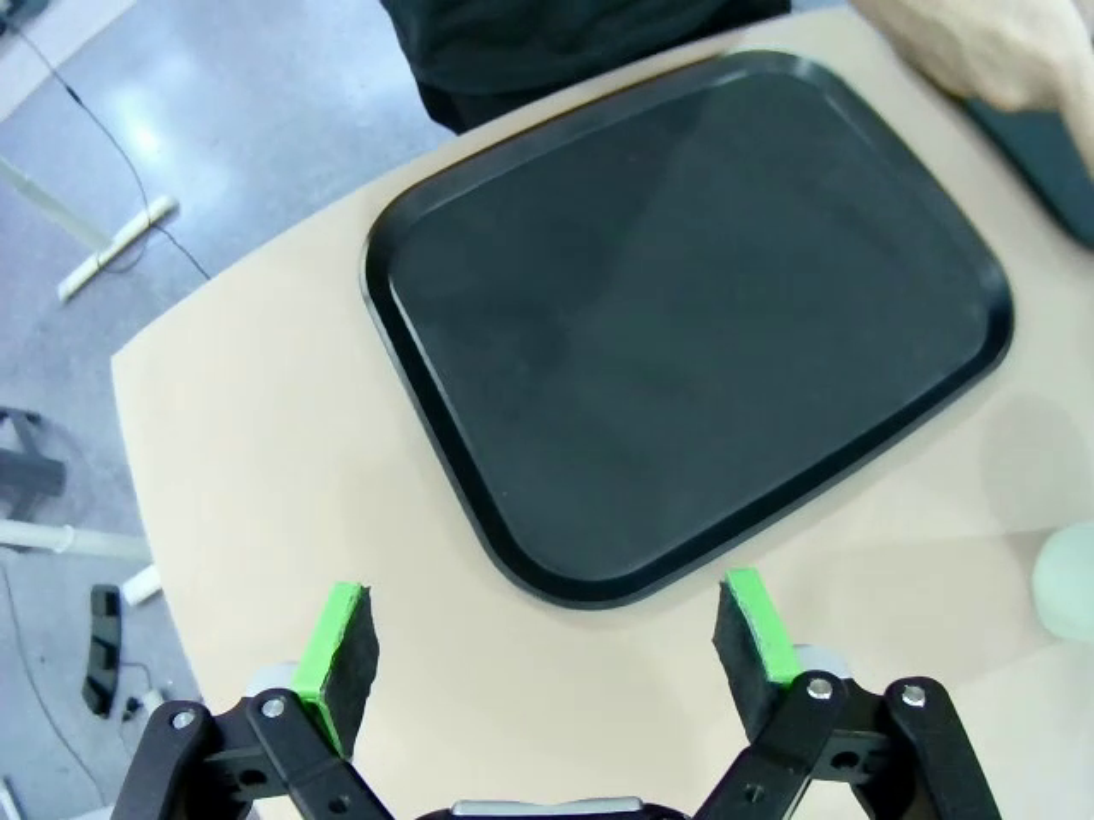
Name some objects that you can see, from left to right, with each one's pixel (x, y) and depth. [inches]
- black plastic part: [28, 475], 48.1 in
- black plastic part: [99, 685], 44.9 in
- black tray: [636, 330], 12.7 in

